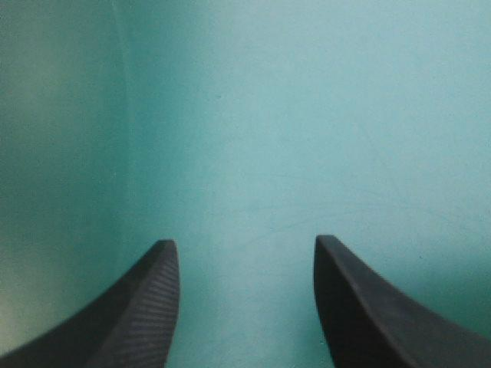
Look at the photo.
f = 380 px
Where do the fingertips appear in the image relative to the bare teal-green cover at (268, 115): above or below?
below
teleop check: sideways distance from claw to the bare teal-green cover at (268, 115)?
25 millimetres to the right
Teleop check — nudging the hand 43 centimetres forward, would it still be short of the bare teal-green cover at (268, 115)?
no
